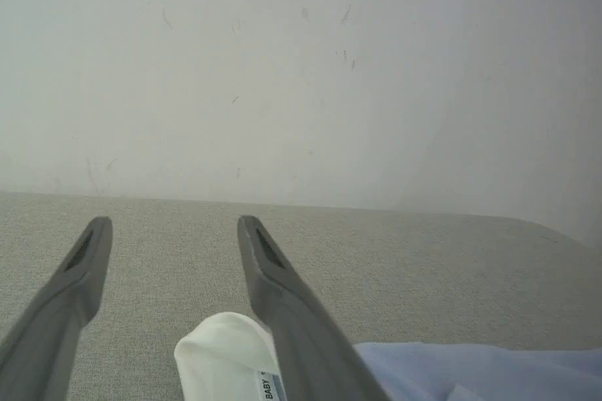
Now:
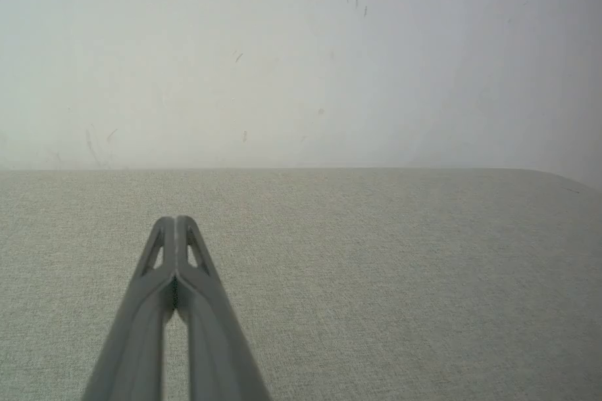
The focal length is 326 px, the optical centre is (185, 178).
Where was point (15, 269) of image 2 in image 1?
[7, 286]
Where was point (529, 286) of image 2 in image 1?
[500, 330]
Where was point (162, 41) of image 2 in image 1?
[164, 80]
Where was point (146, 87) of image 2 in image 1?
[146, 121]
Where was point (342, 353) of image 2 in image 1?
hidden
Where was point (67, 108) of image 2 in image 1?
[70, 136]
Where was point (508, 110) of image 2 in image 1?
[491, 160]
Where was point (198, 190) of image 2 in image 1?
[188, 221]
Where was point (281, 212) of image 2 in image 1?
hidden
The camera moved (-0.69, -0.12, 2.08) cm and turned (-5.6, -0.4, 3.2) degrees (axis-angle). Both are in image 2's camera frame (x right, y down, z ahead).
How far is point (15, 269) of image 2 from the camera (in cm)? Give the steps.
In image 1: (7, 286)
Lens distortion: small
With the camera's turn undone = (7, 286) rotated by (5.6, 0.4, -3.2) degrees = (20, 261)
Shift in y = 261 - 269 = -8 px, too small to triangulate
Depth by eye: about 26.4 cm
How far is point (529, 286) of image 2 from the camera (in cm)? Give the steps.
In image 1: (500, 330)
Lens distortion: too large to triangulate
Depth by eye: about 25.9 cm
